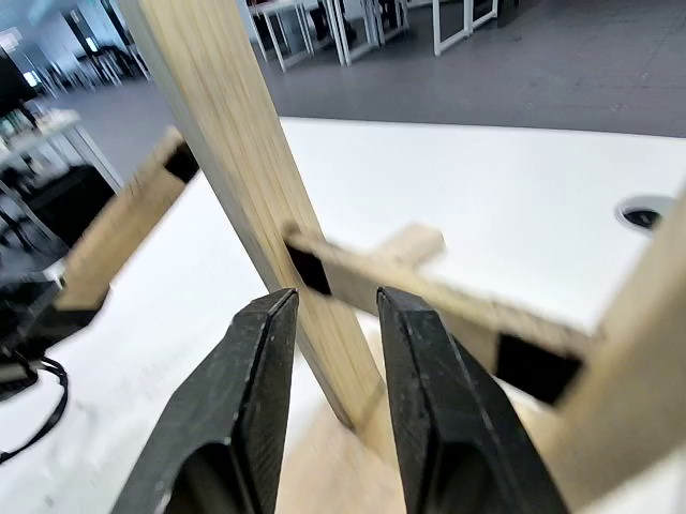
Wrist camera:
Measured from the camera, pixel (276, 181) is 13.7 centimeters away.
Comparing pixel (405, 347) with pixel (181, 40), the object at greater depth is pixel (181, 40).
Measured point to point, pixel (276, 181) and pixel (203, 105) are 3.7 centimeters apart.
